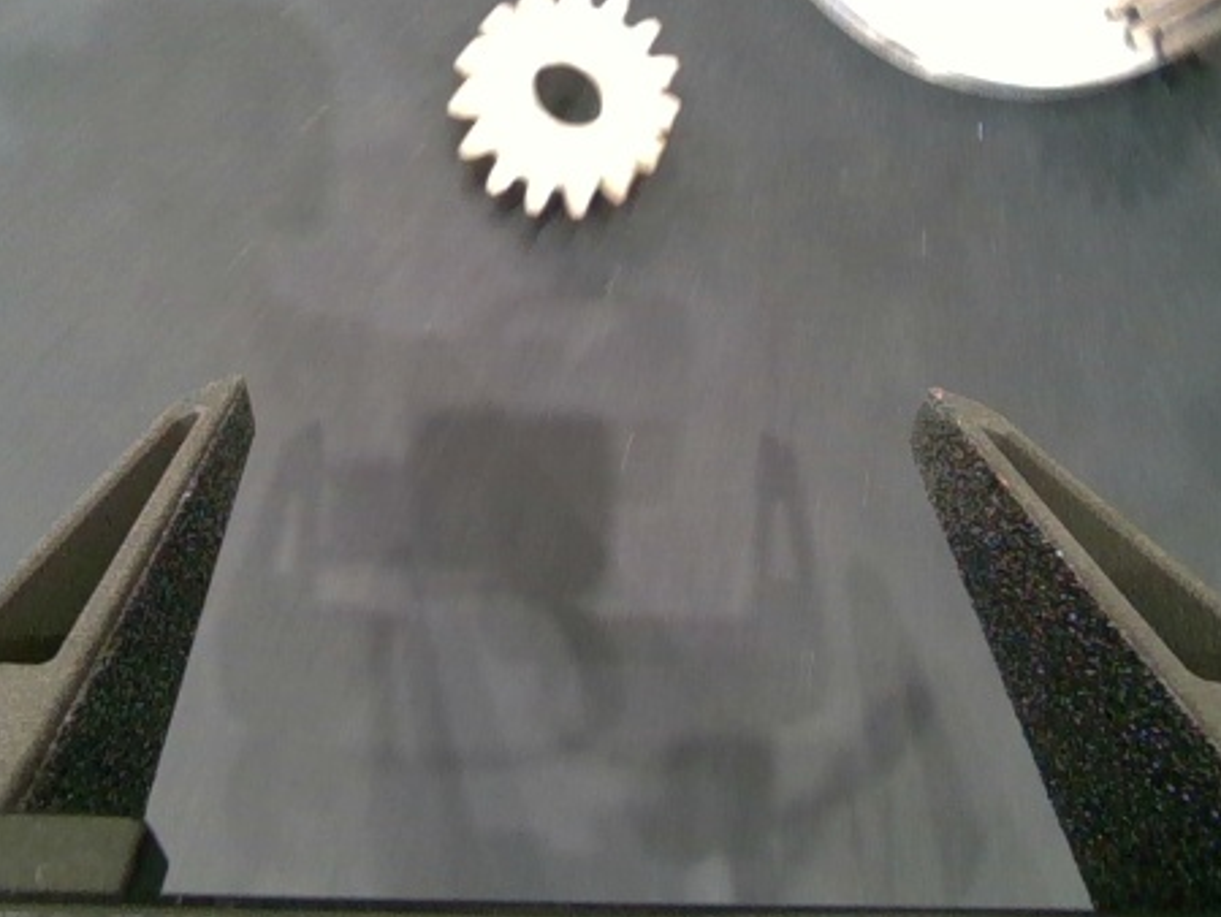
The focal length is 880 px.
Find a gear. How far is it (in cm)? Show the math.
Pixel: (573, 134)
Edge pixels: (480, 28), (650, 172)
Size in the image = √((650 − 480)² + (172 − 28)²) = 223 px
Real size ≈ 4.2 cm
Depth = focal length × real size / size in the image = 880 × 4.2 / 223 = 16.6 cm
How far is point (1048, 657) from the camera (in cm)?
9.2
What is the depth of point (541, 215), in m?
0.19
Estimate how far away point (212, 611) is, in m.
0.18
